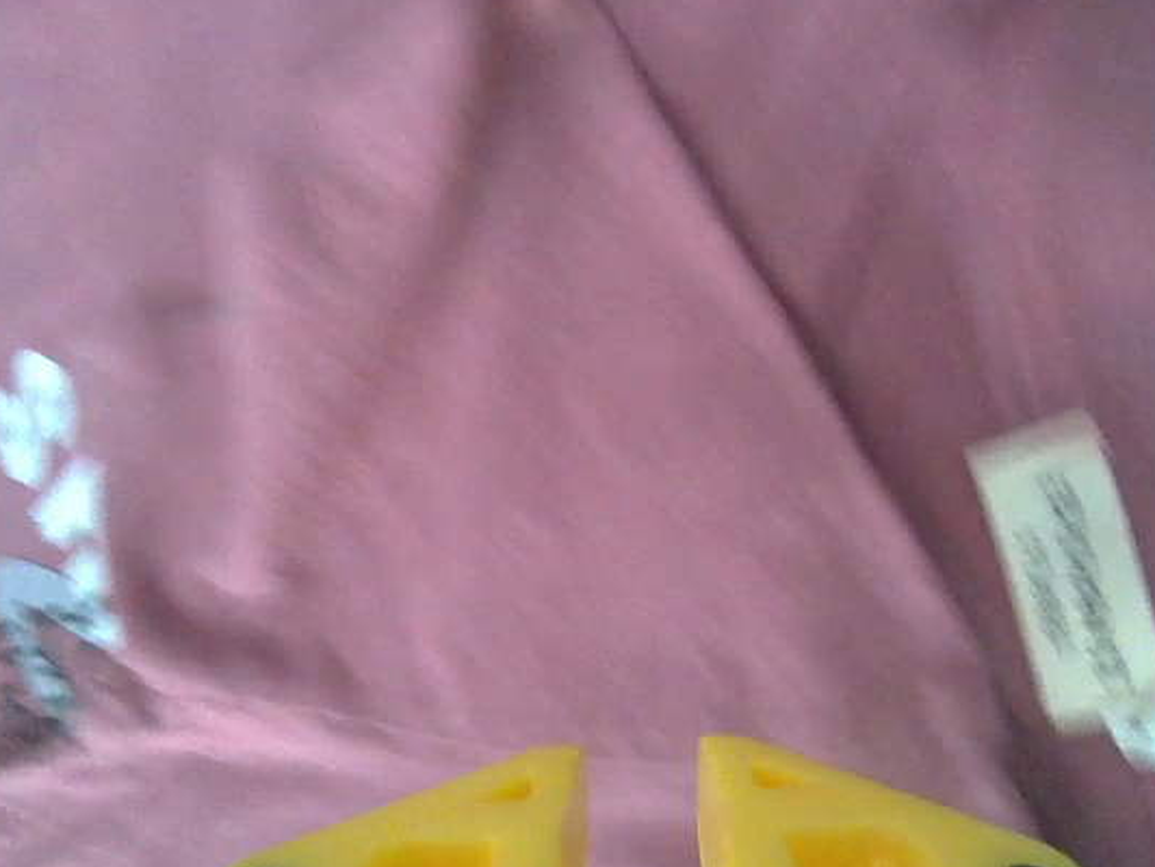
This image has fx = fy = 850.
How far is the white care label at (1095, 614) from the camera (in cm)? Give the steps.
Physical size ≈ 1.8 cm
Edge pixels: (1024, 647), (1148, 590)
Size in pixels = √((1148 - 1024)² + (647 - 590)²) = 136 px
Depth = focal length · physical size / size in pixels = 850 · 1.8 / 136 = 11.2 cm
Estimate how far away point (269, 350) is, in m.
0.181
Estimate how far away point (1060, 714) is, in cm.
12.2
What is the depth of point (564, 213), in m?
0.148
